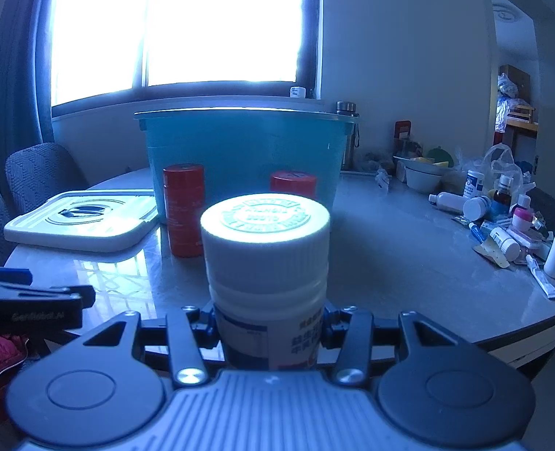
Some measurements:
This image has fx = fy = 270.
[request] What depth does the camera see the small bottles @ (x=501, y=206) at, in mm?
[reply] The depth is 421 mm.
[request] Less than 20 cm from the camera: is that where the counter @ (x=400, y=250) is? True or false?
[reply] False
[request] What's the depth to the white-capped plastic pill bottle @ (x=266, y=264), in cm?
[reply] Depth: 7.2 cm.
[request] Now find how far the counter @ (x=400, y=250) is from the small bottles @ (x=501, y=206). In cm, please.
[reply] They're about 30.5 cm apart.
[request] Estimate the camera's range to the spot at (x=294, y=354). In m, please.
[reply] Somewhere near 0.087 m.
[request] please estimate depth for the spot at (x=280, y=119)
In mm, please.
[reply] 311 mm, roughly.
